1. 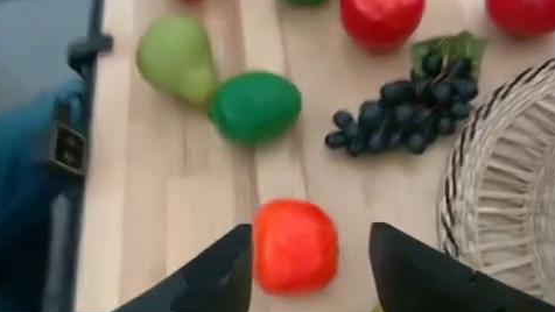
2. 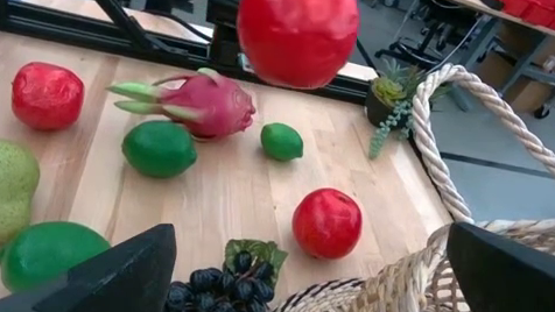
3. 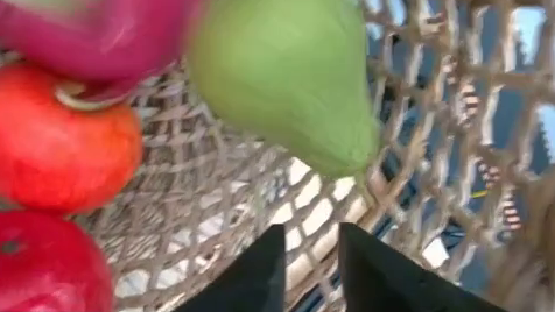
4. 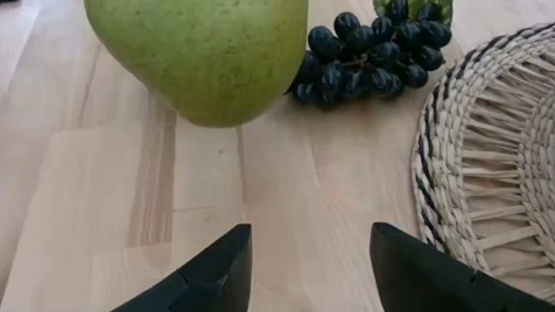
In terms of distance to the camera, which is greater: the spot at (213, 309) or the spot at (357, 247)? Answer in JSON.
{"estimate": "spot at (357, 247)"}
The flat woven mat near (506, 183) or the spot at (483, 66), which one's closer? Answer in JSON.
{"estimate": "flat woven mat near (506, 183)"}
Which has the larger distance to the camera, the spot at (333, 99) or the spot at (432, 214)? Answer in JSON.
{"estimate": "spot at (333, 99)"}
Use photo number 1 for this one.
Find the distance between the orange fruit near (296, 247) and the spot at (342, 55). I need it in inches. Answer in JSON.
{"estimate_in": 8.9}
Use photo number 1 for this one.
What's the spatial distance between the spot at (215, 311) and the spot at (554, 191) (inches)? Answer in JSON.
{"estimate_in": 13.3}
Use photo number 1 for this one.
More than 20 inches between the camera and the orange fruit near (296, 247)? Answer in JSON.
{"estimate": false}
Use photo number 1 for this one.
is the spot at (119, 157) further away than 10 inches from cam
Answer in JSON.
{"estimate": true}
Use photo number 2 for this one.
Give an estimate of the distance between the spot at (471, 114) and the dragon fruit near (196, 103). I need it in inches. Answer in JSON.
{"estimate_in": 117.3}
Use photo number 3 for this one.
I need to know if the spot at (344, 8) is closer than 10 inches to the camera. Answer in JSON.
{"estimate": true}
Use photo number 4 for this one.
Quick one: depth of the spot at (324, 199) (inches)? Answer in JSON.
{"estimate_in": 9.2}
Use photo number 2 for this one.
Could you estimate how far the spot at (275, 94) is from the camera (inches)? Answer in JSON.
{"estimate_in": 27.4}
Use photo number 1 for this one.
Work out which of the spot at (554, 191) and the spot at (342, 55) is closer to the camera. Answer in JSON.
{"estimate": "spot at (554, 191)"}
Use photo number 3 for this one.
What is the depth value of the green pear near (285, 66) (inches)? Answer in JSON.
{"estimate_in": 5.5}
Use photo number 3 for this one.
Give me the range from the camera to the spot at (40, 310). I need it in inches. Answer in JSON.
{"estimate_in": 5.2}
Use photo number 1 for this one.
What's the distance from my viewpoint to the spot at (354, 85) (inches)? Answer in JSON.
{"estimate_in": 15.1}
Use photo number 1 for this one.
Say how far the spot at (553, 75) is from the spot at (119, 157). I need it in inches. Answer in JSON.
{"estimate_in": 16.9}
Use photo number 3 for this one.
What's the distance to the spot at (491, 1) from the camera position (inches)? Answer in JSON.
{"estimate_in": 5.1}
